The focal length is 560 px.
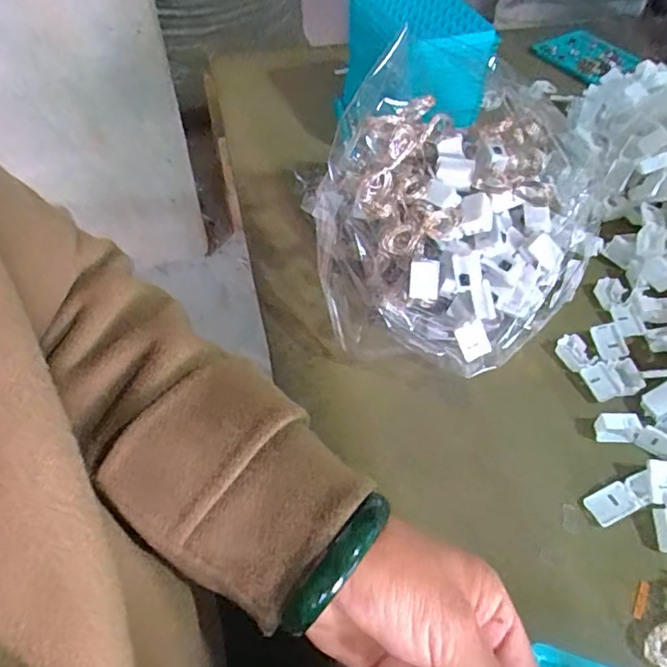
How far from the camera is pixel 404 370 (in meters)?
0.40

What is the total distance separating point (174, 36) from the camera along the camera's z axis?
1418 mm

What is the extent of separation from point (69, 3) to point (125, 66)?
0.12 metres

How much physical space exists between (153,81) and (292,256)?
2.459ft

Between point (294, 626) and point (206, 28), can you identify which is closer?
point (294, 626)

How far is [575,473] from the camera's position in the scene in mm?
361

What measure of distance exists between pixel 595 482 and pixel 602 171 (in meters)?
0.29

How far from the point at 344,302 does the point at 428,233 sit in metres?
0.08

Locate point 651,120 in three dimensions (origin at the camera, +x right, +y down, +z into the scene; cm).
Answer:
(28.0, -18.8, 49.2)

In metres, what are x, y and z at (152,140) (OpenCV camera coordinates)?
(-0.354, -0.378, 1.094)

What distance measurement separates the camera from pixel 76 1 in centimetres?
89.0

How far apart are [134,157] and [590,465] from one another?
1106mm

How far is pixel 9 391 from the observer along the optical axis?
0.544 feet

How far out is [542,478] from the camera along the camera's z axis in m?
0.36

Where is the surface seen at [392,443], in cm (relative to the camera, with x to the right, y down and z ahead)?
(3.9, 7.3, 37.0)

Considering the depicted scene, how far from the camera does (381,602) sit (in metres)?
0.22

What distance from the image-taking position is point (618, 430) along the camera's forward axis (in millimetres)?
368

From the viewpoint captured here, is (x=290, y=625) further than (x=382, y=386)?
No

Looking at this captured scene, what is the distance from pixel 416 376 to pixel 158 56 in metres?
0.89

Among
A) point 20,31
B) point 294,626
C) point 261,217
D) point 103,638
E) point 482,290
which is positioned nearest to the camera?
point 103,638

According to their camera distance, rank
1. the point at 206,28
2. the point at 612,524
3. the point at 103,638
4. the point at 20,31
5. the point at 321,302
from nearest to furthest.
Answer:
the point at 103,638 < the point at 612,524 < the point at 321,302 < the point at 20,31 < the point at 206,28

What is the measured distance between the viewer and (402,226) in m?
0.38

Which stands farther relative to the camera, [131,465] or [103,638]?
[131,465]
